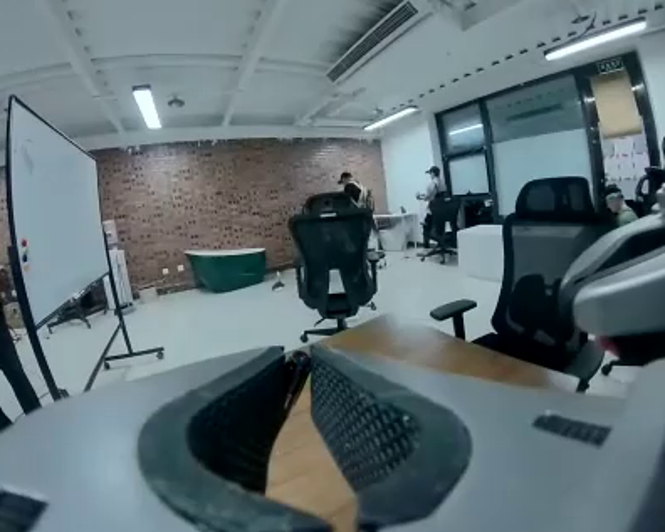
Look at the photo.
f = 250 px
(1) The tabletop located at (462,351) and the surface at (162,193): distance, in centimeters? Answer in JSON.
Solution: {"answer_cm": 463.6}
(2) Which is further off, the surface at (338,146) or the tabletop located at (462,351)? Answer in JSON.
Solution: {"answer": "surface at (338,146)"}
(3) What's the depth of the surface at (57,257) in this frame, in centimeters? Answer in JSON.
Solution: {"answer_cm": 84.3}
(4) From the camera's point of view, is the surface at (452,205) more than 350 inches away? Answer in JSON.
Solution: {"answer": false}
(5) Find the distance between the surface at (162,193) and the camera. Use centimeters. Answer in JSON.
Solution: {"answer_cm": 362.2}
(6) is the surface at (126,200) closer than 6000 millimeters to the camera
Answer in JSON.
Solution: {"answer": true}
